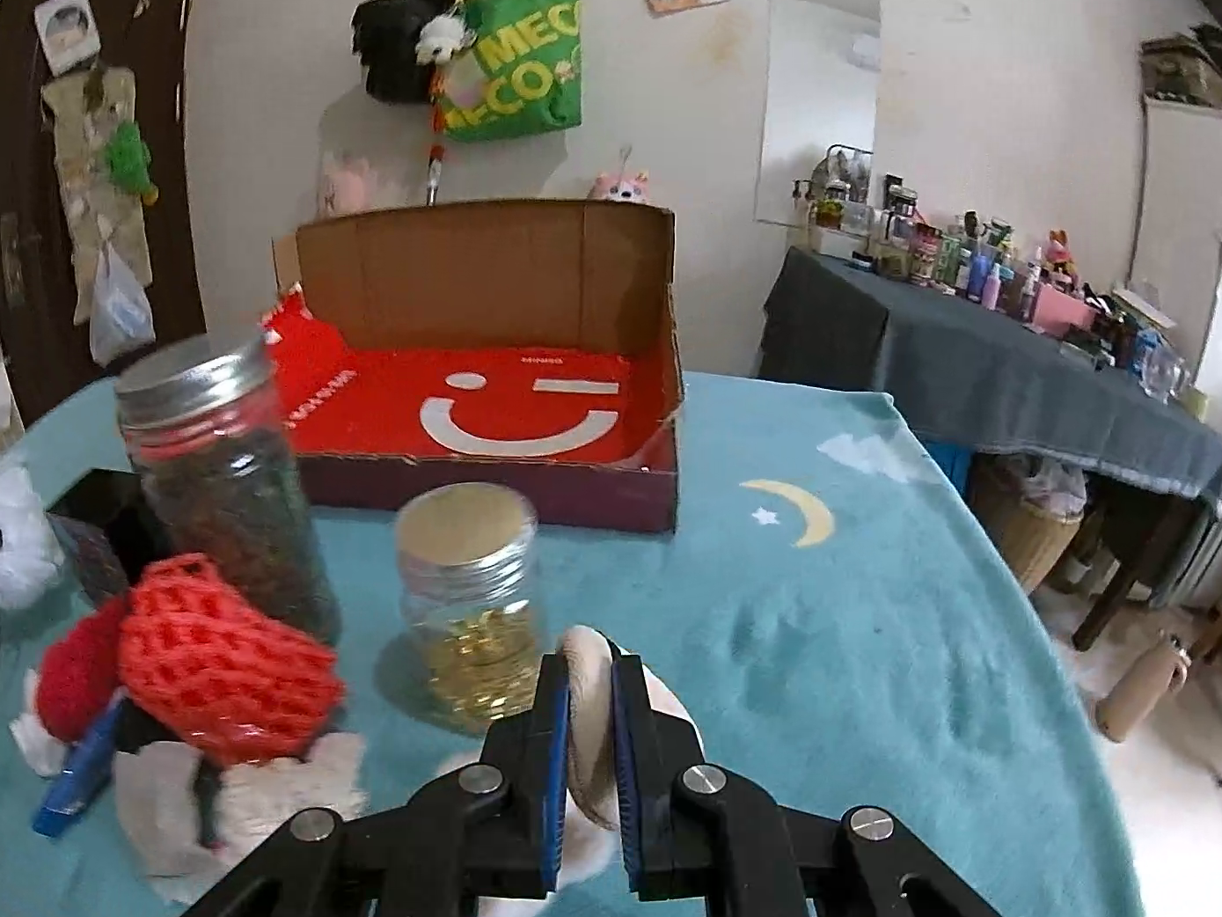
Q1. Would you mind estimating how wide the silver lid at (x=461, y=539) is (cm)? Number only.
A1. 3.7

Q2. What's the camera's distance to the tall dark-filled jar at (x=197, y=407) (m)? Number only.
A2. 0.122

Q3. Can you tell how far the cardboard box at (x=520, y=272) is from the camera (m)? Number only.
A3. 0.431

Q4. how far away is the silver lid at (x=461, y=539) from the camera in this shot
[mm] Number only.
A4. 141

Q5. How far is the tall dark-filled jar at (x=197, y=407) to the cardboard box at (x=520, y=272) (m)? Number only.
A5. 0.367

